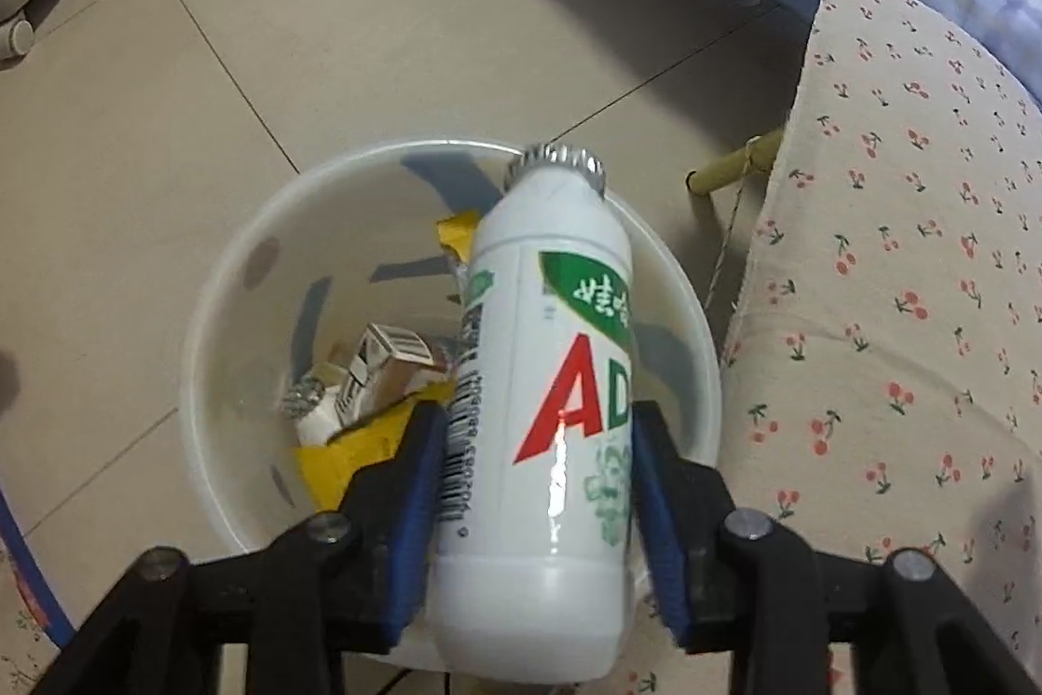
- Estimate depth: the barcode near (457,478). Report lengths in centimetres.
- Maybe 9.3 centimetres.
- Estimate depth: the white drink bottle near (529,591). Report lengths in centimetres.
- Maybe 8.1 centimetres.
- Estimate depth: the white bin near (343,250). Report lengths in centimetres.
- Maybe 23.5 centimetres.
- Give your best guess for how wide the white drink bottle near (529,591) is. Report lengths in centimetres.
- Approximately 3.2 centimetres.
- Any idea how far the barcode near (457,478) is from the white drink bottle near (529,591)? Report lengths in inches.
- Approximately 0.9 inches.
